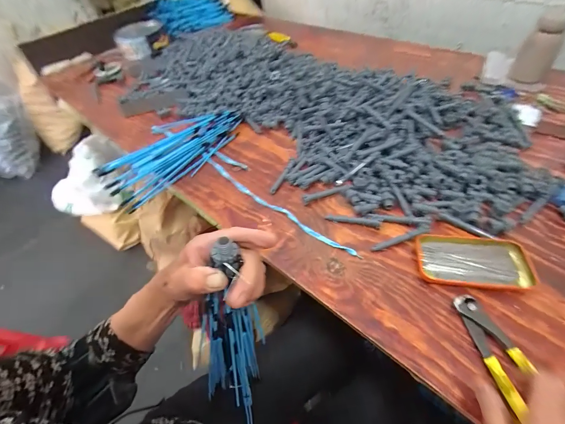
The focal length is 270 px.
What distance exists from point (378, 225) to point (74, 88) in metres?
1.260

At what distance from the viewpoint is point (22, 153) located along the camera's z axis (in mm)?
2058

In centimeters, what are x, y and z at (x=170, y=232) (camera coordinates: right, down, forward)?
(-36.5, 6.6, 89.4)

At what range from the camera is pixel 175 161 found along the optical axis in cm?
62.5

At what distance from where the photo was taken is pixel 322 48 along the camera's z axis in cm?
101.4

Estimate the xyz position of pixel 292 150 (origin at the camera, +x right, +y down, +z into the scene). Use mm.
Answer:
(22, -140, 621)

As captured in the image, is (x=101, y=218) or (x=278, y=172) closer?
(x=278, y=172)

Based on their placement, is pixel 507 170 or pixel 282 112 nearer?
pixel 507 170

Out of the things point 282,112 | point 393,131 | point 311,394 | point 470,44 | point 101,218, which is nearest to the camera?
point 311,394

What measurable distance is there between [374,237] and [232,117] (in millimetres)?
463

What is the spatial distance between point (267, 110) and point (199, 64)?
413 mm

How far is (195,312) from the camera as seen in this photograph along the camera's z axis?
2.864ft

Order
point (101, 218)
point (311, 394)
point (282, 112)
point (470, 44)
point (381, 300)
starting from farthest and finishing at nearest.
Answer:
1. point (470, 44)
2. point (101, 218)
3. point (282, 112)
4. point (311, 394)
5. point (381, 300)

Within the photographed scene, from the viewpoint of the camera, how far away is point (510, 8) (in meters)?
1.422

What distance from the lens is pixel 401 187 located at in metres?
0.499

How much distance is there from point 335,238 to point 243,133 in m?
0.381

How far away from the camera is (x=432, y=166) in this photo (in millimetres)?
517

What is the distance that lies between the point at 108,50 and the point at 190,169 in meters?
1.155

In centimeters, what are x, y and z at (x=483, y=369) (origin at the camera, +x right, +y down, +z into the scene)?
(23.5, 18.4, 32.1)

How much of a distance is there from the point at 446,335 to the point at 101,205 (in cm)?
145.1

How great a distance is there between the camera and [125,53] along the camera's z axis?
116.6 cm

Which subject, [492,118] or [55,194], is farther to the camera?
[55,194]

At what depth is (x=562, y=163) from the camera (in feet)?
1.805
